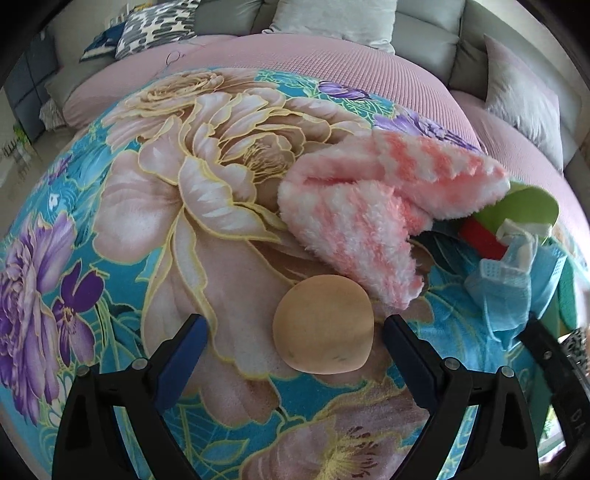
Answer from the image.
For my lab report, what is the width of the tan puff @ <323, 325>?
5cm
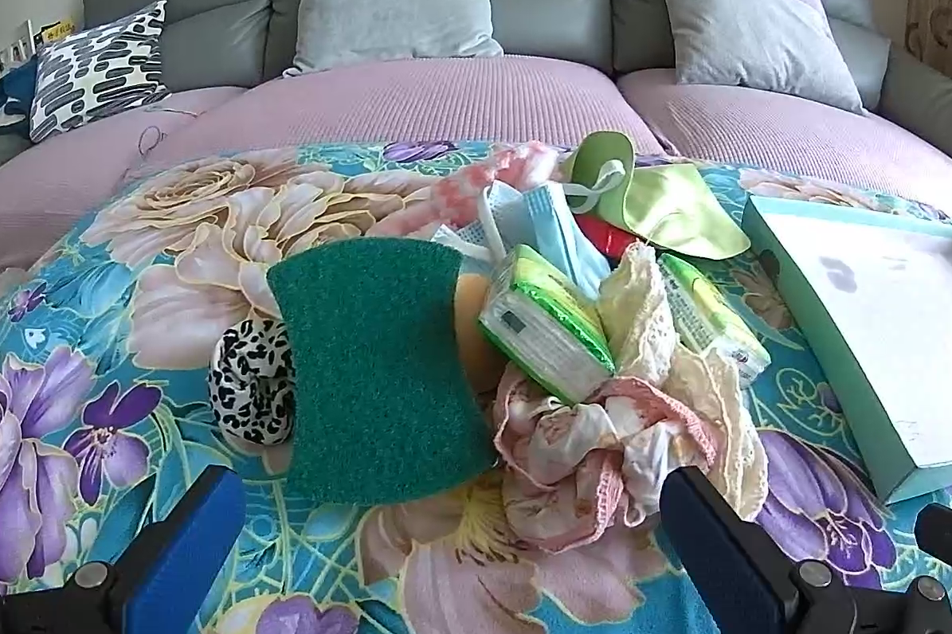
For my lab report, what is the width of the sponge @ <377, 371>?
6cm
